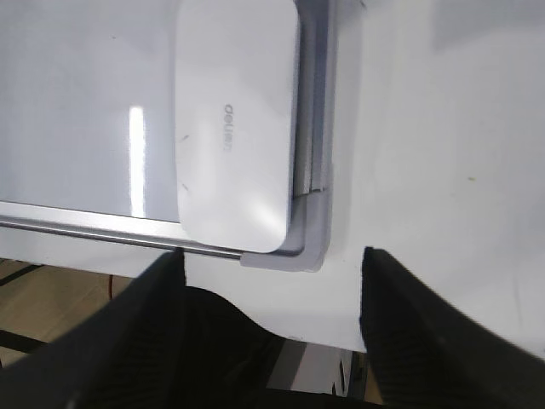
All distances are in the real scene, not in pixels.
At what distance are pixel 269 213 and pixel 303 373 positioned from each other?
0.566m

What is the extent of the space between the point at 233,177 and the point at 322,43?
84mm

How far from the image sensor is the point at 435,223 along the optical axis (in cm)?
23.4

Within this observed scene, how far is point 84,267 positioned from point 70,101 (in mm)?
116

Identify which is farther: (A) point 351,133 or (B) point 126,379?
(A) point 351,133

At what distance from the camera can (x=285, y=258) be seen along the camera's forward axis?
0.237m

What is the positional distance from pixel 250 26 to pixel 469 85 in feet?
0.378

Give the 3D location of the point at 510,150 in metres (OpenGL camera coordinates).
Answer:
(0.122, 0.020, -0.217)

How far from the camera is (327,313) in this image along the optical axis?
26.1cm

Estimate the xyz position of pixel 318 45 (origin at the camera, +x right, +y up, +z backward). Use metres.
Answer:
(0.023, 0.075, -0.219)

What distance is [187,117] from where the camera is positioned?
0.698 feet

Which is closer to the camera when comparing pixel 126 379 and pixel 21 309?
pixel 126 379

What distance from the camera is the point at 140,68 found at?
251 millimetres

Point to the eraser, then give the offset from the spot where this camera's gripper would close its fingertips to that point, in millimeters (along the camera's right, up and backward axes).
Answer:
[234,128], offset (-19, 56, -86)

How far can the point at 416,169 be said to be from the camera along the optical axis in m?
0.231

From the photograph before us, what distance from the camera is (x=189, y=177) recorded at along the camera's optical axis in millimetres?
220

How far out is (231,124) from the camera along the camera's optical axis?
0.678 ft

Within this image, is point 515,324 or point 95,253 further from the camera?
point 95,253
